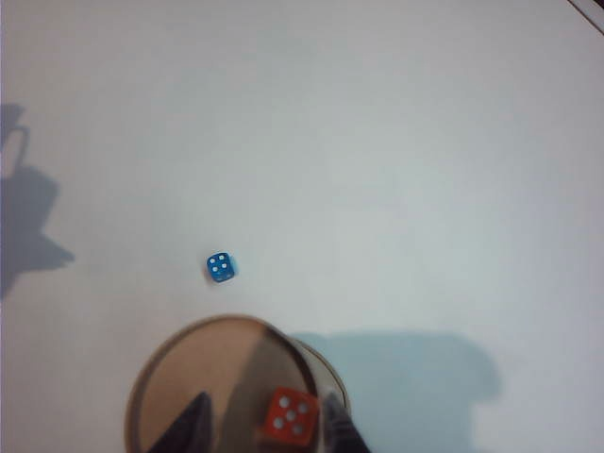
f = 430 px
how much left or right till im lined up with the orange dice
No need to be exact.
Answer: 5 millimetres right
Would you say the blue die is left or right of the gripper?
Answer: left
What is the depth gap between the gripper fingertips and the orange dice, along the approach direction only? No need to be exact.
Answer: about 8 millimetres
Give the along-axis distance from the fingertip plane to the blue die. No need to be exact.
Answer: about 111 millimetres
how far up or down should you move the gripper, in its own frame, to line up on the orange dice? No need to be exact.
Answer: 19 millimetres down
